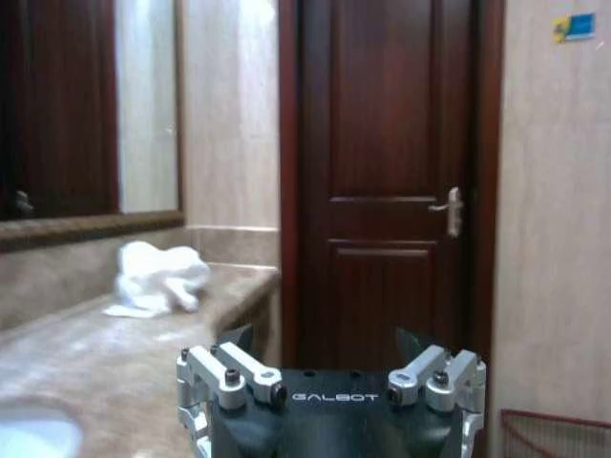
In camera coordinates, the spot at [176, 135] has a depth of 1.166 m.
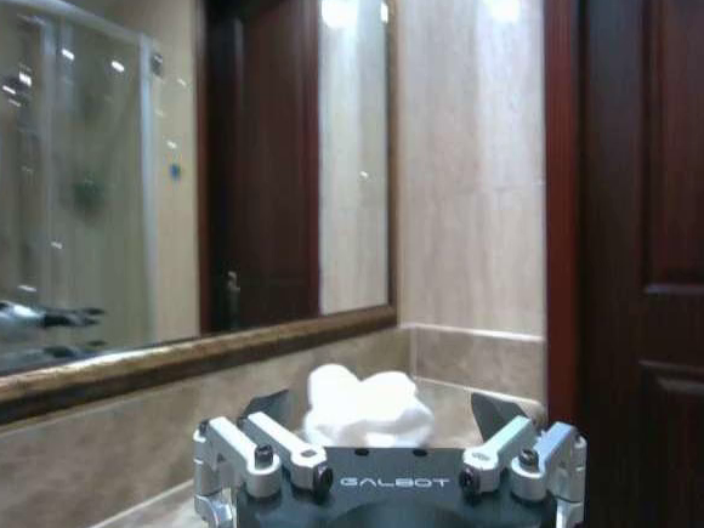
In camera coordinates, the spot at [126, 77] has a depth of 2.217 m.
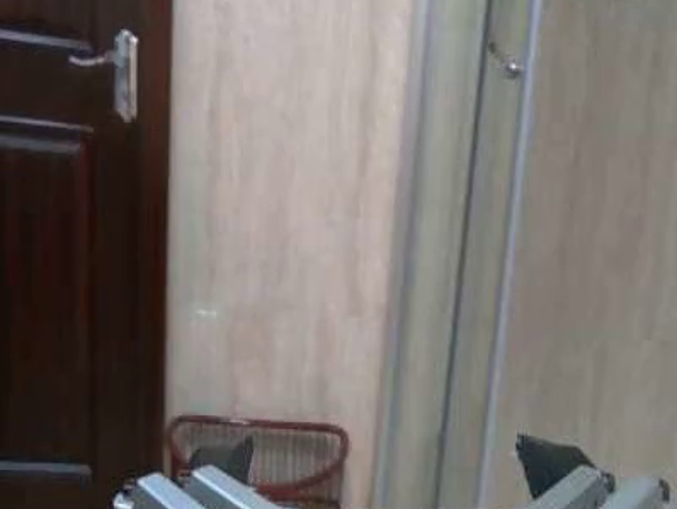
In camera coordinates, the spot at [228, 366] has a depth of 1.266 m.
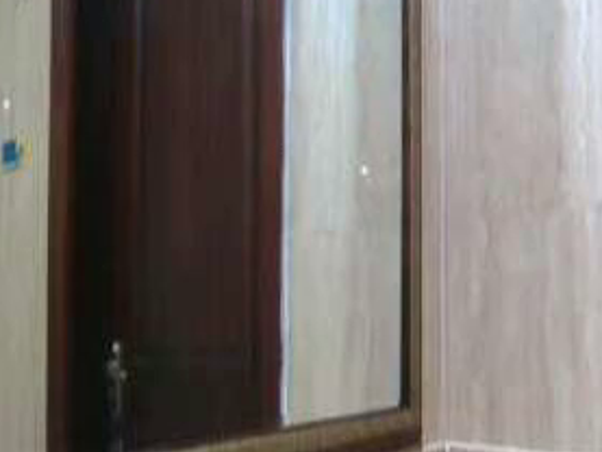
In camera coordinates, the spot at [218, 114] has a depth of 1.637 m.
